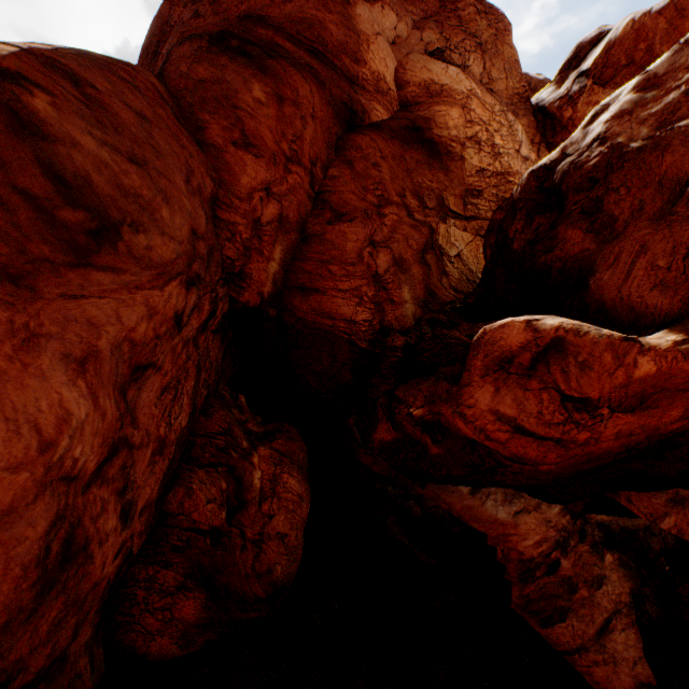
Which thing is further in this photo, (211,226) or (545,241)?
(211,226)

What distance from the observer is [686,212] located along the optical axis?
6395mm

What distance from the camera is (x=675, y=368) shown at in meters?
5.86

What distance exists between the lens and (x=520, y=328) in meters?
7.17

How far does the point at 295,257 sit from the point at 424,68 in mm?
10875

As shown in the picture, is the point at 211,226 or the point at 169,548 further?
the point at 211,226

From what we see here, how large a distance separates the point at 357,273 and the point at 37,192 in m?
10.0

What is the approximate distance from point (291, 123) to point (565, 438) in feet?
45.4

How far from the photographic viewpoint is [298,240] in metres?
15.1

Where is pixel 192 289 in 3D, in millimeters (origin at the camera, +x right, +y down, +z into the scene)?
(-4826, -1756, 10914)

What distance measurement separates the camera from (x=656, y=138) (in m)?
7.26

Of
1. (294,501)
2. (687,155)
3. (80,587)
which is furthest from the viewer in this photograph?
(294,501)

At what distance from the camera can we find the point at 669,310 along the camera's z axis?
251 inches

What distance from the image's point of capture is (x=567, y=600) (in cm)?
1076

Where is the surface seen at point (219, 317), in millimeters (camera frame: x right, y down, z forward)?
(-5057, -1107, 13891)

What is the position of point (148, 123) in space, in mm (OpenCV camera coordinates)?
(-5957, -6708, 10445)

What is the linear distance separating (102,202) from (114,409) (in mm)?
5051

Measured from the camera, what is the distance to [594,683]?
31.0 ft

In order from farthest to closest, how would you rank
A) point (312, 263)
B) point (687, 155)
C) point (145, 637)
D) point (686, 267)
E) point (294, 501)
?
point (312, 263) → point (294, 501) → point (145, 637) → point (687, 155) → point (686, 267)

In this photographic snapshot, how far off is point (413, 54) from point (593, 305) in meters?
16.9

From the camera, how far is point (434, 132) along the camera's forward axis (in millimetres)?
15266

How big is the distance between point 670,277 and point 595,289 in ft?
4.10

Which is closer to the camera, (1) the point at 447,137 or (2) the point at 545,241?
(2) the point at 545,241
